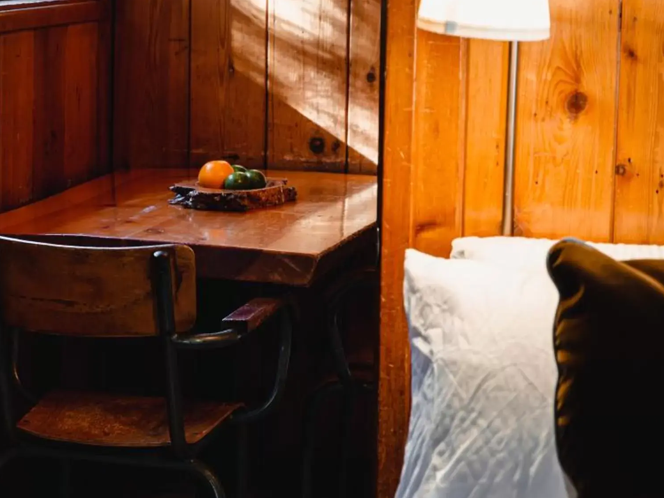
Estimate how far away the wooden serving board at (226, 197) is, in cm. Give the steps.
Edge pixels: (170, 200), (297, 192)
Physical size ≈ 28.1 cm
Size in pixels = √((297 - 170)² + (200 - 192)²) = 127 px
Focal length ≈ 1380 px
Depth = focal length · physical size / size in pixels = 1380 · 28.1 / 127 = 305.3 cm
